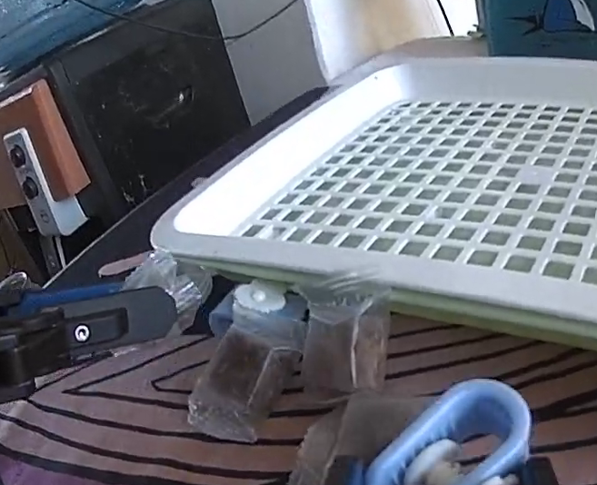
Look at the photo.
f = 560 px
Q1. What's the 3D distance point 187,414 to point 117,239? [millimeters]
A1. Estimated: 192 millimeters.

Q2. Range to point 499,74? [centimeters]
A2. 35.7 centimeters or so.

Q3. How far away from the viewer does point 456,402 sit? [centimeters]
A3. It's 11.5 centimeters away.

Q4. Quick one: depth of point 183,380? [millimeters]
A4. It's about 227 millimeters away.

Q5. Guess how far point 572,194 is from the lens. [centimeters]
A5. Around 23.7 centimeters.

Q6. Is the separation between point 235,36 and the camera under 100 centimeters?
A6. yes

